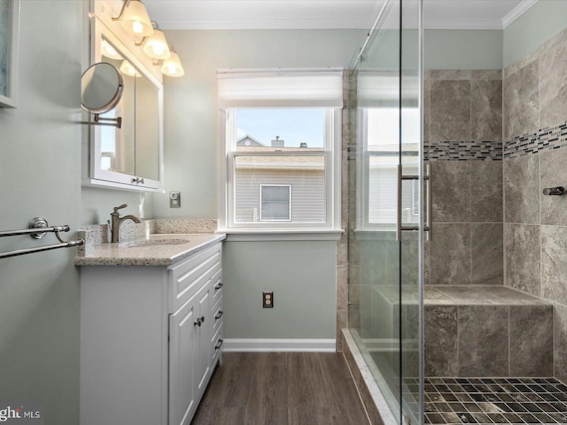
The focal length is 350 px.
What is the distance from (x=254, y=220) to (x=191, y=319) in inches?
45.1

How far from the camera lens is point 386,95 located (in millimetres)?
1719

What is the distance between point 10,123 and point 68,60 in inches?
18.8

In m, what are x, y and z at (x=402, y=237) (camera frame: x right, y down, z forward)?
(0.50, 0.11, 1.45)

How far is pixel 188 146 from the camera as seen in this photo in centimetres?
268

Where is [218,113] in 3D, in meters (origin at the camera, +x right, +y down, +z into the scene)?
(-0.49, -0.75, 2.67)

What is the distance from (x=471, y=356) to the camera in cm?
204

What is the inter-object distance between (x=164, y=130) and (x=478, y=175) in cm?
241

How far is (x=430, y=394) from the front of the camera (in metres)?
1.87

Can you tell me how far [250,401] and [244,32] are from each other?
2537 mm

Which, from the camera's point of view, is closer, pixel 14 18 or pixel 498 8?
pixel 14 18

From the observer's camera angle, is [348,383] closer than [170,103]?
Yes

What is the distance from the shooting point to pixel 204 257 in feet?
6.49

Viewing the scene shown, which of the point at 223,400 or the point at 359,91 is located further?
the point at 359,91

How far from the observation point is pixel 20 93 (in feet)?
3.95

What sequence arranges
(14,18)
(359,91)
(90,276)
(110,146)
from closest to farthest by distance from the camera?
1. (14,18)
2. (90,276)
3. (110,146)
4. (359,91)

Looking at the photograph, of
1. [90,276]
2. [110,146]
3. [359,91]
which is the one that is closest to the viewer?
[90,276]

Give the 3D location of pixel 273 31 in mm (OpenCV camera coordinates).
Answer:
(-74, -1382, 2646)

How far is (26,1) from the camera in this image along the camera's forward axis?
1232 mm

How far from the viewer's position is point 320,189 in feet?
8.86

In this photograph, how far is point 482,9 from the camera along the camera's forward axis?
245 cm

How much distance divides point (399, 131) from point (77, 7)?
1.50m

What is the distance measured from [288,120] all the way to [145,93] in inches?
40.1
